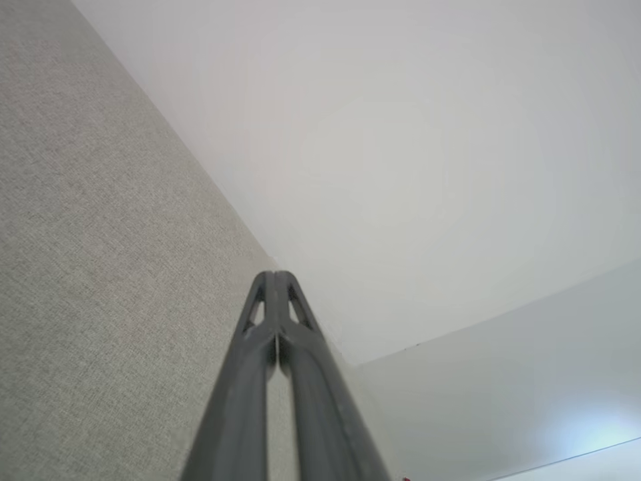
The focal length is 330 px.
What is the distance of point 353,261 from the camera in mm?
739

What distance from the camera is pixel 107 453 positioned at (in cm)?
16.2

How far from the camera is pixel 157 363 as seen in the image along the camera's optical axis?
0.690ft

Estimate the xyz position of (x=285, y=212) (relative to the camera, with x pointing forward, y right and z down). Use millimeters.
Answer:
(665, -71, -60)

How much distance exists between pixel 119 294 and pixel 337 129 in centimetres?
46.9

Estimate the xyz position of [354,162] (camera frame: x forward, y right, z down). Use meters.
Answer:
(0.614, 0.062, -0.145)

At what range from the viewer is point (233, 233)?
0.406 metres

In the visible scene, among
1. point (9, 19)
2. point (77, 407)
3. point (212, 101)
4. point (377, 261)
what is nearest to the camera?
point (77, 407)

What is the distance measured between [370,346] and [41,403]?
81.6 cm

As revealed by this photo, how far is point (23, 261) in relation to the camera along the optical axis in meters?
0.159

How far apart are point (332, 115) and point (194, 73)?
0.800 feet

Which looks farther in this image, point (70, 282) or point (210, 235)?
point (210, 235)

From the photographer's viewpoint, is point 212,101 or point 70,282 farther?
point 212,101

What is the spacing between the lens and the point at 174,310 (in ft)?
0.800

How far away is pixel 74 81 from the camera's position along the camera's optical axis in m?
0.264

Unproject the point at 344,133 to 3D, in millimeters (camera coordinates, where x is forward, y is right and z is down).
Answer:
(582, 42, -190)

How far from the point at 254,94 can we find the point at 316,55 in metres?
0.117

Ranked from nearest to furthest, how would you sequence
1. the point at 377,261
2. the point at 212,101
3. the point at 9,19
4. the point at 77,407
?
the point at 77,407
the point at 9,19
the point at 212,101
the point at 377,261

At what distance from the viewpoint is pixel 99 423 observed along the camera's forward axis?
16.4cm

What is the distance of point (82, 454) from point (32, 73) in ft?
0.890

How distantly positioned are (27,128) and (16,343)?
148 millimetres

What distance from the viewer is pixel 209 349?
0.262m

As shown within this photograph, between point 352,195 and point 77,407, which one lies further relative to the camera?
point 352,195
